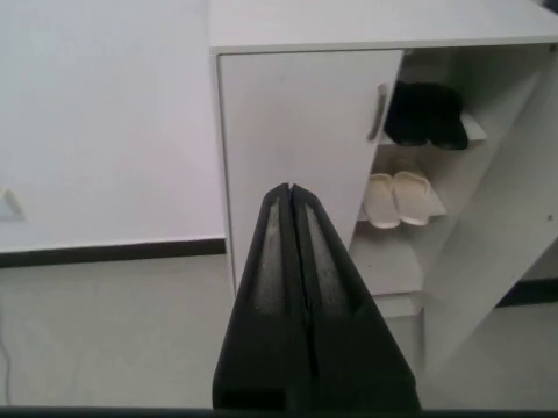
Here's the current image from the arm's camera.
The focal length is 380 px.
Q: Estimate the true distance between the cream slippers seen at (407,200) and the black slippers seen at (426,114).
A: Somewhere around 9.0 inches.
Q: Tell me how far into the scene the black slippers seen at (426,114) sits, measured from the camera.
A: Roughly 31.0 inches.
Q: Between pixel (221,289) and pixel (108,228), how far is it?
A: Just about 15.3 inches.
Q: Guess how far the cream slippers seen at (407,200) is from the lens.
A: Roughly 36.9 inches.
Q: How far is pixel (529,20) from where the picture was taken?
A: It's 23.7 inches away.
Q: Tell me how far into the scene pixel (221,289) sits, measured from the camera.
A: That's 46.2 inches.
